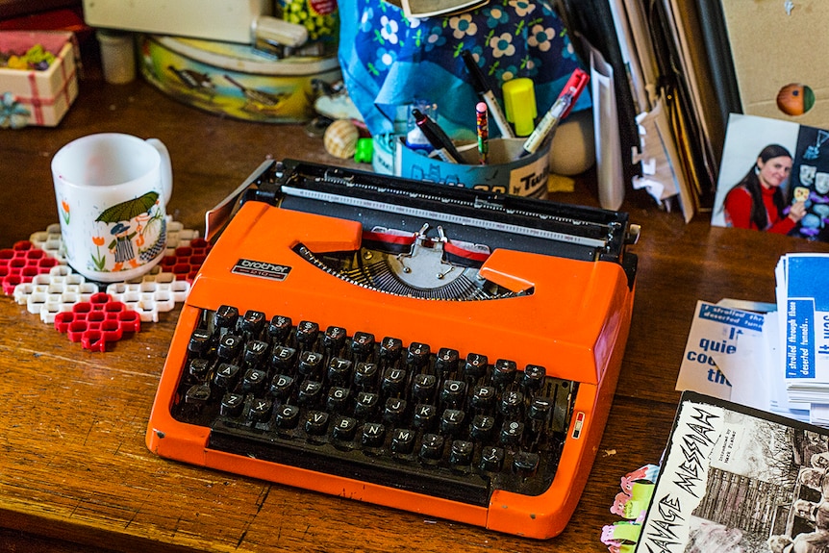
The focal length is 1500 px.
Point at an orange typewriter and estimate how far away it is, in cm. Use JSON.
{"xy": [404, 344], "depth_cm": 103.8}
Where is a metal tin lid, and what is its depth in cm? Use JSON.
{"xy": [245, 58], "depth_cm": 133.9}
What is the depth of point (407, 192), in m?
1.15
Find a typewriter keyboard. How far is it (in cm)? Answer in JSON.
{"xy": [374, 407], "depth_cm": 100.3}
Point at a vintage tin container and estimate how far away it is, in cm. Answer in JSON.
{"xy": [235, 77], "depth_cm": 135.5}
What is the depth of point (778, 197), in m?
1.24
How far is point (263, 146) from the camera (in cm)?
134.6
